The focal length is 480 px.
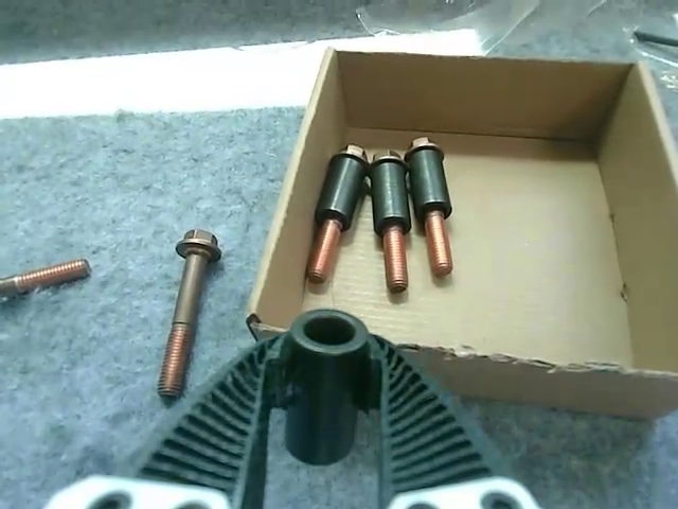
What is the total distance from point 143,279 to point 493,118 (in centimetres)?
20.0

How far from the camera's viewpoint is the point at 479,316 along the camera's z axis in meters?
0.21

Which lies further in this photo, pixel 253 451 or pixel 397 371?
pixel 397 371

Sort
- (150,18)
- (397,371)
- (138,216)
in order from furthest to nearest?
(150,18) → (138,216) → (397,371)

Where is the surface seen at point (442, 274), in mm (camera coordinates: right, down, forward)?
(42, 9, 219)

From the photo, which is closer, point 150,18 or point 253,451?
point 253,451

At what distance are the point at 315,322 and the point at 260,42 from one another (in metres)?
0.28

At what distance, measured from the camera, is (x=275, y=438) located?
0.19m

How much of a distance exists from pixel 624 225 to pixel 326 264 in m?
0.14

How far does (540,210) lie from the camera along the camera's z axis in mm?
240

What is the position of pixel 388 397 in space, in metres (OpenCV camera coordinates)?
(0.008, 0.029, 0.097)

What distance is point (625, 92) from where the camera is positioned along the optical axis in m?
0.23

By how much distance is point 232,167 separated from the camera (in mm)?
270

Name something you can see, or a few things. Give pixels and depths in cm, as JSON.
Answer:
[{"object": "box", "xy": [499, 366], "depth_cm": 15.6}, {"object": "upright black sleeve", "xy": [323, 409], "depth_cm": 11.1}]

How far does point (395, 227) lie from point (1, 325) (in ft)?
0.62

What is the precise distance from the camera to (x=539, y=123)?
10.26 inches

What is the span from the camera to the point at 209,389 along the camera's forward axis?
95 millimetres

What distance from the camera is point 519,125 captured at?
26.3 cm
